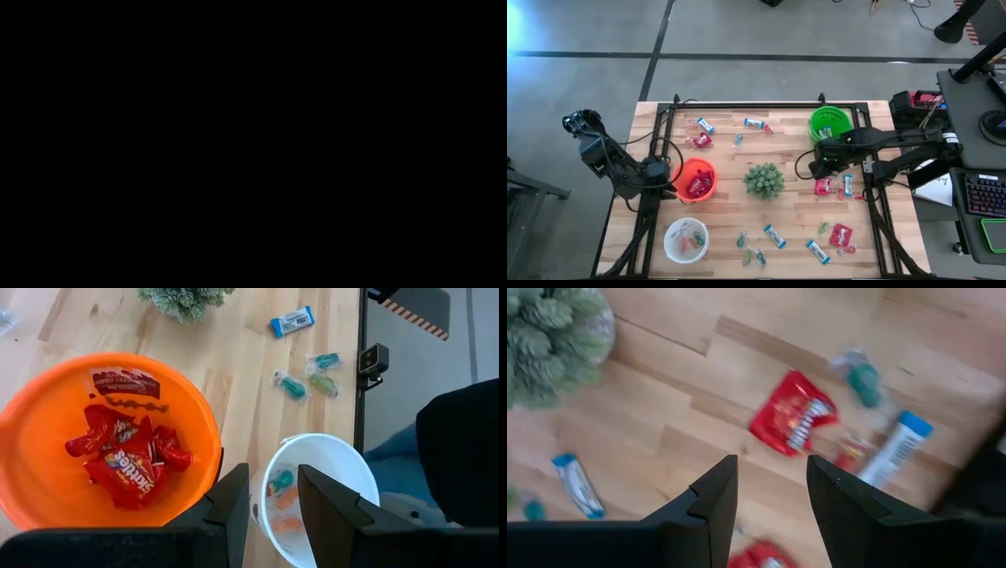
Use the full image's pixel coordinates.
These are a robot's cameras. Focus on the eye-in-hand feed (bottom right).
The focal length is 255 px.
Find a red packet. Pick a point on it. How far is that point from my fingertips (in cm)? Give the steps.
Where the fingertips would meet: pixel (779, 469), depth ≈ 10.9 cm
Red packet: pixel (792, 413), depth ≈ 25.1 cm
Forward = object depth - fingertip depth = 25.1 - 10.9 = 14.2 cm
Right of the fingertips ≈ 2.6 cm
Down from the fingertips ≈ -3.1 cm
Total distance = √(forward² + right² + down²) = √(14.2² + 2.6² + (-3.1)²) = 14.8 cm
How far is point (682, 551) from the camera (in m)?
0.045
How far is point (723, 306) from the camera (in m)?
0.238
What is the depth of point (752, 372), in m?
0.252
